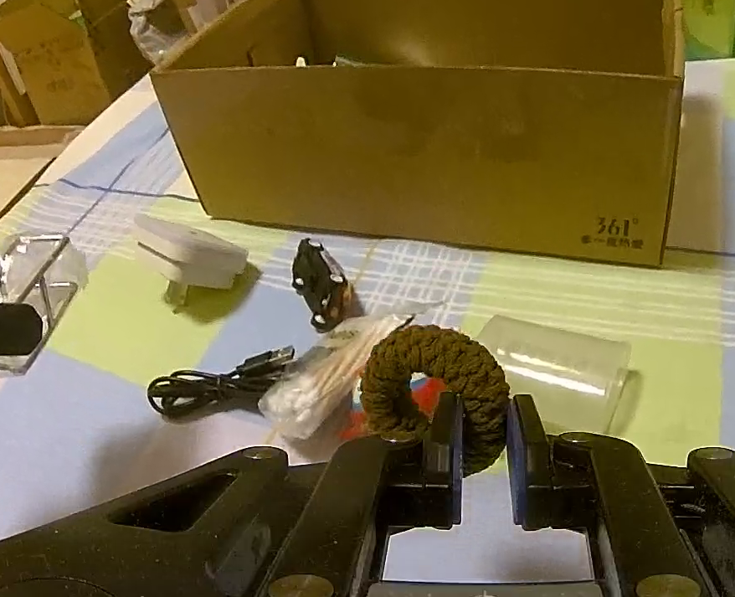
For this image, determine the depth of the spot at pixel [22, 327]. Around 20.0 cm
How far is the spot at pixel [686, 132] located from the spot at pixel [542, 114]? Around 21.4 cm
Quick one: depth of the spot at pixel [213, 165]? Around 42.6 cm
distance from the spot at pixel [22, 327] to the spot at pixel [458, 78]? Around 23.4 cm
